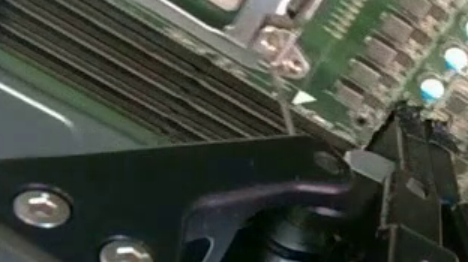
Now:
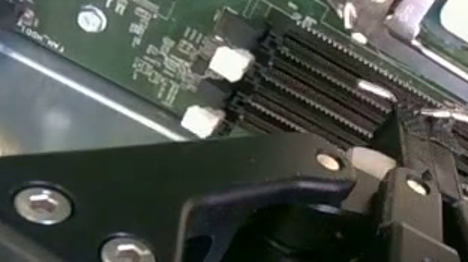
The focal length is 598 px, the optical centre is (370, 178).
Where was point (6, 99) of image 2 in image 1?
out of view
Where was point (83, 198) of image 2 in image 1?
on the gripper
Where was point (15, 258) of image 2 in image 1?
on the gripper
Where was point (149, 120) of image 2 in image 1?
out of view
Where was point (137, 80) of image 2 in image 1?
out of view
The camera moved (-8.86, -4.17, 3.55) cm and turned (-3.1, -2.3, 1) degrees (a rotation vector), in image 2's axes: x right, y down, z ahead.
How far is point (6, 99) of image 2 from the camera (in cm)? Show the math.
Match in image 1: out of view, so can't triangulate
Estimated depth ≈ 15.6 cm
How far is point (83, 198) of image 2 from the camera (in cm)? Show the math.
Match in image 1: it moves with the camera, so can't triangulate
Estimated depth ≈ 7.5 cm
